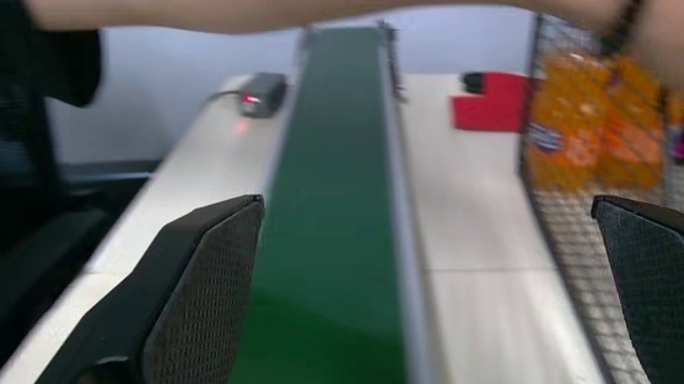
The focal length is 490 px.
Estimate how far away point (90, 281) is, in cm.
33.9
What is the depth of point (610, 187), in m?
0.43
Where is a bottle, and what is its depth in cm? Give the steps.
Pixel: (565, 130)
Edge pixels: (532, 117), (601, 125)
Apparent size = sqrt((601 - 532)^2 + (125 - 117)^2) = 69 px
Actual size ≈ 5.6 cm
Distance = focal length * actual size / apparent size = 490 * 5.6 / 69 = 39.8 cm
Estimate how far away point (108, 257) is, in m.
0.36
